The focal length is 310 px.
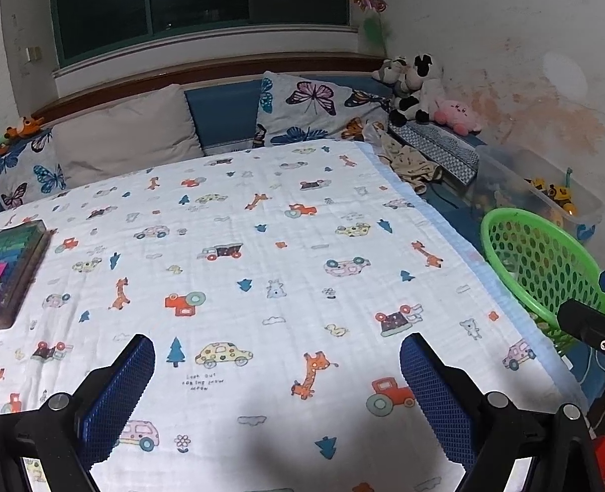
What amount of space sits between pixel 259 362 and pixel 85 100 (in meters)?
1.639

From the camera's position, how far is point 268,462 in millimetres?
186

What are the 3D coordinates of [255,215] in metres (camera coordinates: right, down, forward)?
(-0.066, -0.043, 0.436)

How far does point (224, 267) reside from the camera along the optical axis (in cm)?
35.0

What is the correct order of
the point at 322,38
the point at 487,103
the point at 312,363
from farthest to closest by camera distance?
the point at 322,38 → the point at 487,103 → the point at 312,363

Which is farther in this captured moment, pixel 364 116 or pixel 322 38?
pixel 322 38

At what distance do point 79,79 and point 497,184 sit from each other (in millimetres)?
2268

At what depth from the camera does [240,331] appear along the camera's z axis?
0.282 metres

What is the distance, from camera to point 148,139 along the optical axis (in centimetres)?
103.4

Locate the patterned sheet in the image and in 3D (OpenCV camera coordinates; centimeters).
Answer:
(251,260), at (-6.0, 1.7, 36.1)

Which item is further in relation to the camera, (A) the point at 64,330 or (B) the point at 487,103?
(B) the point at 487,103

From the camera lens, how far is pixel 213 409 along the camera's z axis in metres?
0.219

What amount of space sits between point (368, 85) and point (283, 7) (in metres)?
0.989

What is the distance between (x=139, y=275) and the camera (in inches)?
13.28

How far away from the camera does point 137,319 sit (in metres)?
0.287

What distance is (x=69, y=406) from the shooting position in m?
0.056

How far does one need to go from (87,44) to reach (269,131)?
1545mm

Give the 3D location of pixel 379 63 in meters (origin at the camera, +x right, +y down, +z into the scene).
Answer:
(0.475, -1.073, 1.570)
